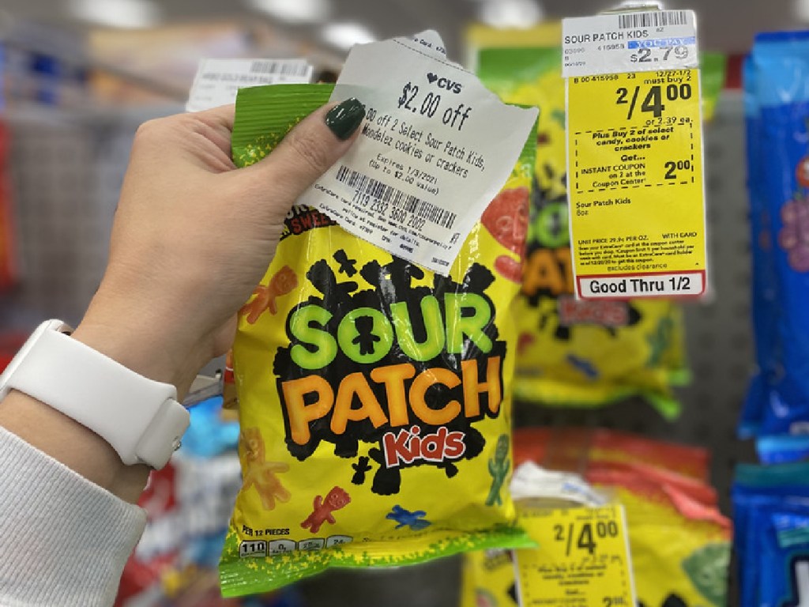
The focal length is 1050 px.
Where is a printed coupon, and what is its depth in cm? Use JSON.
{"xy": [419, 150], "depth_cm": 53.0}
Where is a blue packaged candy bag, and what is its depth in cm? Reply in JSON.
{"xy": [758, 263], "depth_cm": 66.4}
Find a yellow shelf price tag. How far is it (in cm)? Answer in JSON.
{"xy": [637, 183], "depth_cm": 51.6}
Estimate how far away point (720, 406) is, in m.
0.821
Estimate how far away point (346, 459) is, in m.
0.537
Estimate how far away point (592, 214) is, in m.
0.521
